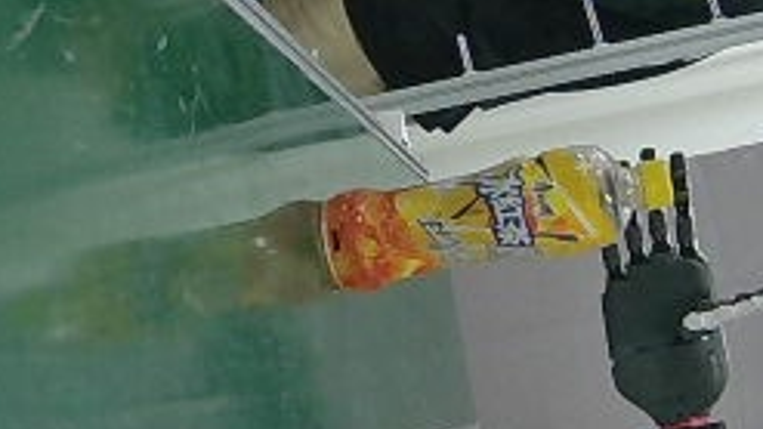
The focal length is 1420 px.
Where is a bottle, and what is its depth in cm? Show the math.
Position in the image: (563, 202)
Endpoints: (488, 170), (503, 258)
Apparent size = √((503 - 488)² + (258 - 170)²) = 89 px
Real size ≈ 6.2 cm
Distance = focal length × real size / apparent size = 1420 × 6.2 / 89 = 98.9 cm
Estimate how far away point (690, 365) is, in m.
1.309
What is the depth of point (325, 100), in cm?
101.3
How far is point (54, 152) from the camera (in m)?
0.466
